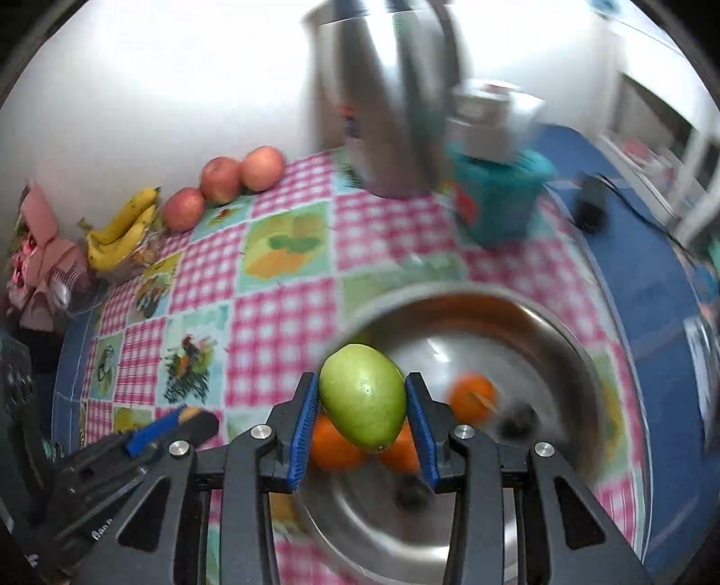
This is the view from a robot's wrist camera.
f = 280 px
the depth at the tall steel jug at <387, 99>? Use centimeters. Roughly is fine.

Roughly 20 centimeters

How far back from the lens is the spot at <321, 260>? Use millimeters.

Roughly 286 millimeters

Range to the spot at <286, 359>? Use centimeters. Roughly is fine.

Roughly 25 centimeters

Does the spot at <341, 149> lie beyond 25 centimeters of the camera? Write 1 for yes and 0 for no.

1

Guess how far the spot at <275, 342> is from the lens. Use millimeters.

Roughly 256 millimeters

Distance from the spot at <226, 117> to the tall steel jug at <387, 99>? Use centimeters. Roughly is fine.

Roughly 28 centimeters

